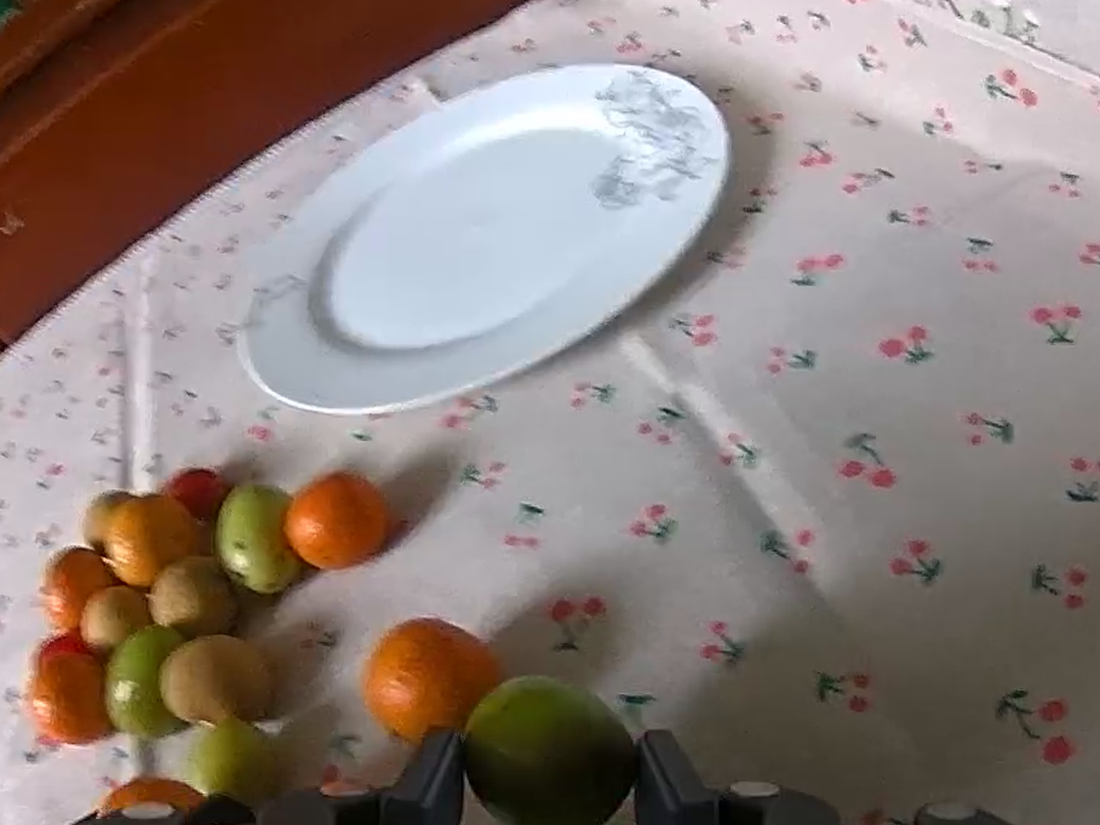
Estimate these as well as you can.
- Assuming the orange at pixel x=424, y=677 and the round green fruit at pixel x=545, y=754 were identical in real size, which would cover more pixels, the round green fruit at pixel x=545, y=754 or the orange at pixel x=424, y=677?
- The round green fruit
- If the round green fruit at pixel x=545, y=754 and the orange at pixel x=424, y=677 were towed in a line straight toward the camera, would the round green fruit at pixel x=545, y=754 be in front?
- Yes
